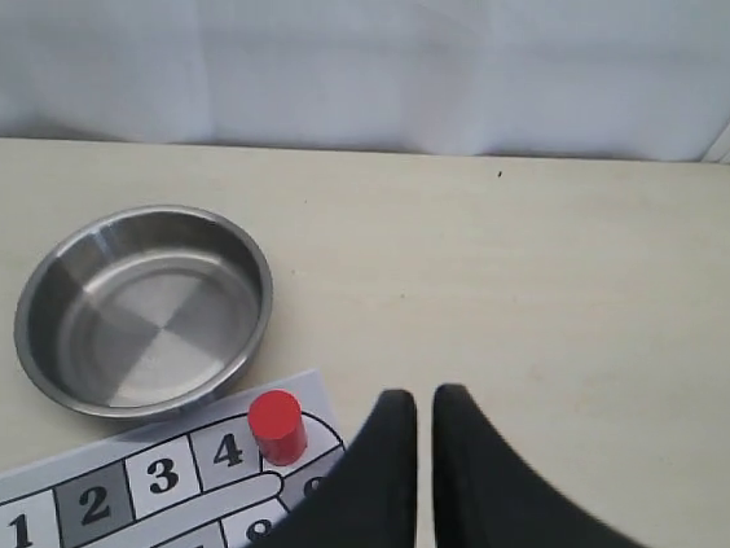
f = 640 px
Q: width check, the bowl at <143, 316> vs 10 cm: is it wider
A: Yes
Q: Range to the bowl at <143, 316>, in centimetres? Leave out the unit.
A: 51.2
